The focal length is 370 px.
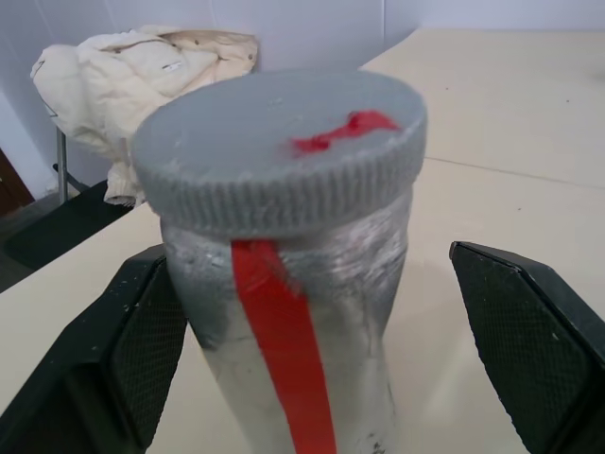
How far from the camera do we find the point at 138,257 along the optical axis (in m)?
0.077

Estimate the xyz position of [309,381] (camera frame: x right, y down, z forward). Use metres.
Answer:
(0.001, 0.029, 0.068)

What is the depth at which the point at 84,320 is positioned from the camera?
62 millimetres

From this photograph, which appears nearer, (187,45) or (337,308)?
(337,308)

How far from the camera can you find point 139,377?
0.064m

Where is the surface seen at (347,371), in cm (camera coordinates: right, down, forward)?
(0.8, 2.7, 6.9)

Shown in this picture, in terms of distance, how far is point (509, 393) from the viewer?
74 mm

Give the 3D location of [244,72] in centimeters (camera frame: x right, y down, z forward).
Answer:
(-11.4, -30.8, 74.5)

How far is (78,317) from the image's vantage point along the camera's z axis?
2.47 inches

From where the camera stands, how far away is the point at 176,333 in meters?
0.078

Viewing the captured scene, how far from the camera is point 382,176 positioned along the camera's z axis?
5.2cm

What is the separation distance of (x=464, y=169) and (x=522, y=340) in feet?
0.553

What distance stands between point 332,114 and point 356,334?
0.124 ft

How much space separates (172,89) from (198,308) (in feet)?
2.362

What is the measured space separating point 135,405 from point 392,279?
49 mm

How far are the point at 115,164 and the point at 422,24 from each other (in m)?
0.687

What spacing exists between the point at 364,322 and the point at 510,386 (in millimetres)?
36

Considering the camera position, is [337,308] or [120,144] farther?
[120,144]

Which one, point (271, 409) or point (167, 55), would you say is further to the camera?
point (167, 55)

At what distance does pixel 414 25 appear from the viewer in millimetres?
556

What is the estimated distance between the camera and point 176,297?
7.8 centimetres
